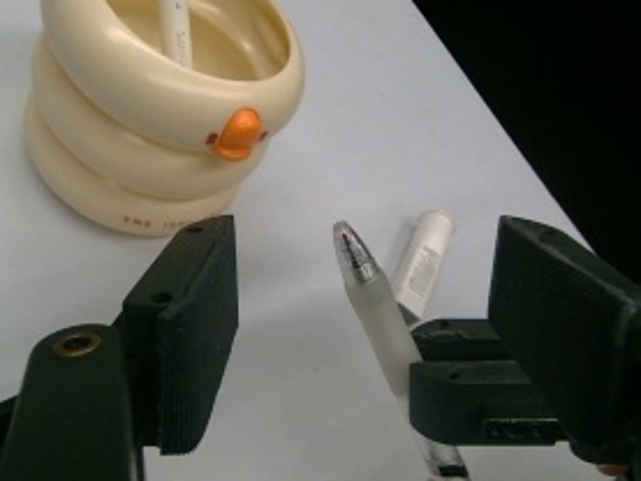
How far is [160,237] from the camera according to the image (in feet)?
0.811

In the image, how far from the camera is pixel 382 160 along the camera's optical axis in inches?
14.82

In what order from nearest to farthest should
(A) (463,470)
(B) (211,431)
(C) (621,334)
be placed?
(C) (621,334)
(A) (463,470)
(B) (211,431)

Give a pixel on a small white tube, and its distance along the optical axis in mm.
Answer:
(422, 262), 307 mm

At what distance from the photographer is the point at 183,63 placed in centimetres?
21.5

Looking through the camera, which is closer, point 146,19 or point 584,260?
point 584,260

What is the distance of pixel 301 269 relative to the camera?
28.4 cm

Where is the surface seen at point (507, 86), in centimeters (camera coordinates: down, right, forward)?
(-23.6, 28.8, 76.6)

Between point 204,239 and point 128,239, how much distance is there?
0.512 ft

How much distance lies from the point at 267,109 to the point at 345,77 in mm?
236

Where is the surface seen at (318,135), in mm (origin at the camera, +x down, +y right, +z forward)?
(-73, -1, 351)

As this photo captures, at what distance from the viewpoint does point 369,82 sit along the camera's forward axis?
1.384ft

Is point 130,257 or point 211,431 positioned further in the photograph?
point 130,257

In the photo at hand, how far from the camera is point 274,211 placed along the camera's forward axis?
29.4 cm

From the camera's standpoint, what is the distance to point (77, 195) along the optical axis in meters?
0.213

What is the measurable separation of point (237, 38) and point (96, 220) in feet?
0.348

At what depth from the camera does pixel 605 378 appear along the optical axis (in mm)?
73

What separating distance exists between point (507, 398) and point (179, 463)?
0.446 ft
